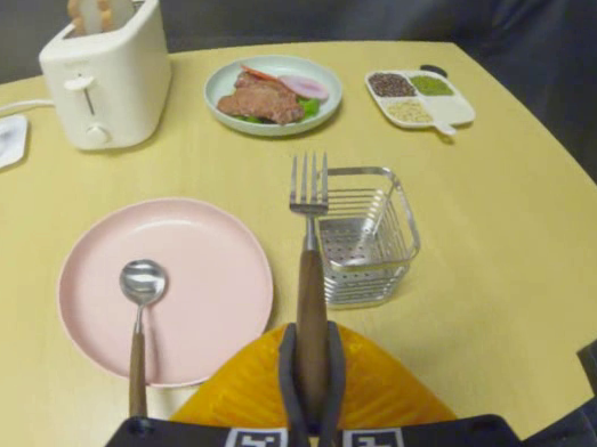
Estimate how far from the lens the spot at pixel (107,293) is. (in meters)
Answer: about 0.317m
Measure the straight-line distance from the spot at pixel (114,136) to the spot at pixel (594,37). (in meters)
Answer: about 0.952m
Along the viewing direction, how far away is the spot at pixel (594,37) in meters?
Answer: about 0.526m
